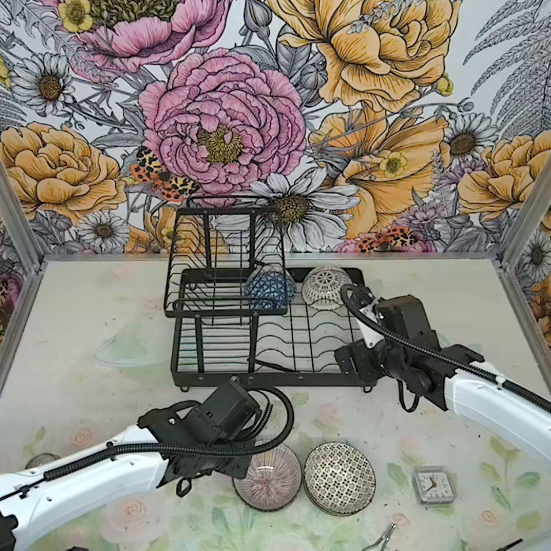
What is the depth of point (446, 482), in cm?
86.4
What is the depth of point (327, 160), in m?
1.07
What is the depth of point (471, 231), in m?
1.23
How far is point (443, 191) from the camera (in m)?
1.14
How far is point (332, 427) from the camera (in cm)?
95.6
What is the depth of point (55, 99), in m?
0.97
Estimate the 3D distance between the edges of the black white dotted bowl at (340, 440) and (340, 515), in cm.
12.0
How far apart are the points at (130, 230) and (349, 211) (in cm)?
53.3
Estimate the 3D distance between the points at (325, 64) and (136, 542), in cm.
90.3
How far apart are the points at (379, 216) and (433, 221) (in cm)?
13.5
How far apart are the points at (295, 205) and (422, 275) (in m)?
0.35
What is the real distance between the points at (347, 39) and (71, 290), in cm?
79.6
